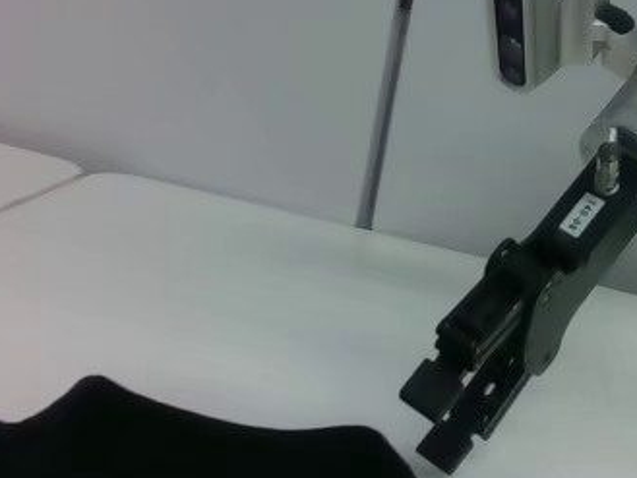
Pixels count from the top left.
The spot at x=22, y=165 is at a depth of 0.854 metres.
The spot at x=483, y=14 is at a depth of 0.796 metres.
The picture puts the spot at x=332, y=446 at a depth of 0.494 metres.
The z-distance from the camera to the spot at x=541, y=349 is 0.495 metres.
The spot at x=250, y=231 lies at roughly 0.802 metres from the camera.
The 3D distance between the spot at x=339, y=130 and the spot at x=541, y=349 comes to 0.376 metres.
The 3D distance between the spot at x=332, y=446 and the spot at x=558, y=182 comes to 0.383 metres.
Measured in 3D, the distance from the spot at x=250, y=231 to the spot at x=483, y=14 is 0.216 metres.
